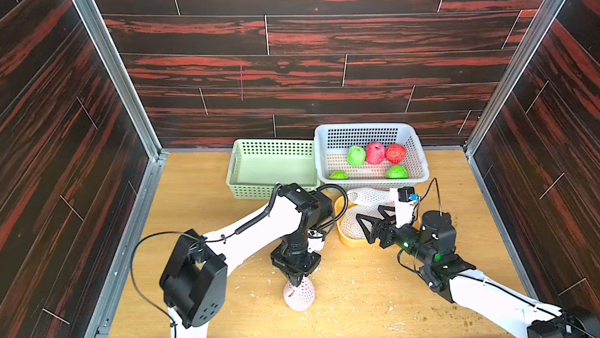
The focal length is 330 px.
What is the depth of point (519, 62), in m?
0.959
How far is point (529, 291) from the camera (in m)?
0.941
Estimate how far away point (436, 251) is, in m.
0.661
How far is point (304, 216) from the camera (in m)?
0.616
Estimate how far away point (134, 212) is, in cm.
111.3
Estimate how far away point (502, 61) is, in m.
0.984
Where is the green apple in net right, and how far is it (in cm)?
(356, 156), 112.9 cm
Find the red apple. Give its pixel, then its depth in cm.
(395, 154), 112.4 cm
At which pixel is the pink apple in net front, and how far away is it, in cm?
(375, 153), 112.1 cm
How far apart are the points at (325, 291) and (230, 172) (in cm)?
46.5
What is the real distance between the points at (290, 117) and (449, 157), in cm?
60.0
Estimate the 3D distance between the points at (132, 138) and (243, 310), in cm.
69.9
